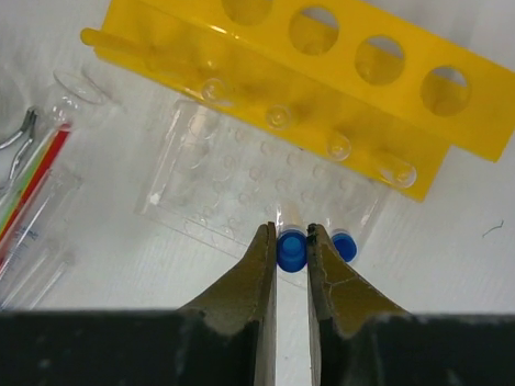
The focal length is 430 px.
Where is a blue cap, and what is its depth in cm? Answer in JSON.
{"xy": [291, 240], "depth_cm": 13.7}
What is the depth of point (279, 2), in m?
0.19
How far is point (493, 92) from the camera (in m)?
0.19
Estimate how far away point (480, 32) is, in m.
0.27
